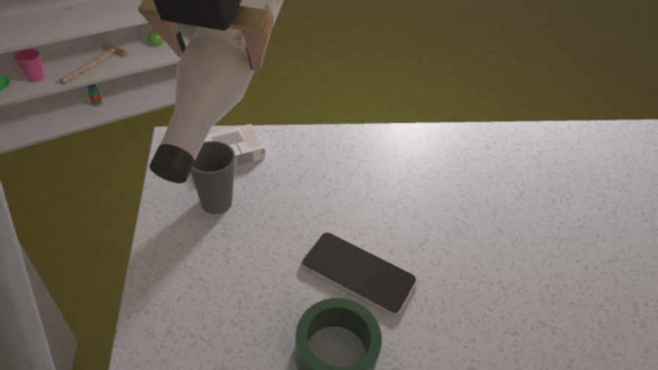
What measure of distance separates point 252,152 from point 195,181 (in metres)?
0.15

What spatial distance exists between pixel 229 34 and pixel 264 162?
449 mm

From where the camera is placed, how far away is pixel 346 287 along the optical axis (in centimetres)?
69.4

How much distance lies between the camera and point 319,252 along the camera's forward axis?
73.2 centimetres

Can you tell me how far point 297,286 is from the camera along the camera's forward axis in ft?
2.29

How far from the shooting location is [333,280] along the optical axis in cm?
70.0

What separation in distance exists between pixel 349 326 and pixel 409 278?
0.12m

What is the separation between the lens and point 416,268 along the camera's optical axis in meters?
0.73

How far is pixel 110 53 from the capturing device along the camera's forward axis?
79.99 inches

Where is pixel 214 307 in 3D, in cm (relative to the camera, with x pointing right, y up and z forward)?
(-15.0, -16.1, 66.6)

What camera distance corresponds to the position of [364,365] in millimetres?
577

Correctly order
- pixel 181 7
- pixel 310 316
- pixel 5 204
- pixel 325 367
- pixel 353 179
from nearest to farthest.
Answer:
pixel 5 204, pixel 181 7, pixel 325 367, pixel 310 316, pixel 353 179

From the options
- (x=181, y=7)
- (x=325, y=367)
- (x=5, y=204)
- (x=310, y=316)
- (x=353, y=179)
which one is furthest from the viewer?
(x=353, y=179)

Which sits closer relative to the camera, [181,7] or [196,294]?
[181,7]

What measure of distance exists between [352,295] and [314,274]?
6.0 centimetres

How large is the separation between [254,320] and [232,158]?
23.2 cm

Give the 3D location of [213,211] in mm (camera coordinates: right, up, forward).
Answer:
(-175, -39, 769)

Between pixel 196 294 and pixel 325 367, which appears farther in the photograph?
pixel 196 294

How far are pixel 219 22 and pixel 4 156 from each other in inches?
75.32

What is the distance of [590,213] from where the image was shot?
0.84 metres

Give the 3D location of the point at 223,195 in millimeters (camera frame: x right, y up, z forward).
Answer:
(-155, -16, 748)

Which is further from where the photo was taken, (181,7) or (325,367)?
(325,367)

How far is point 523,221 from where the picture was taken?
0.81 metres
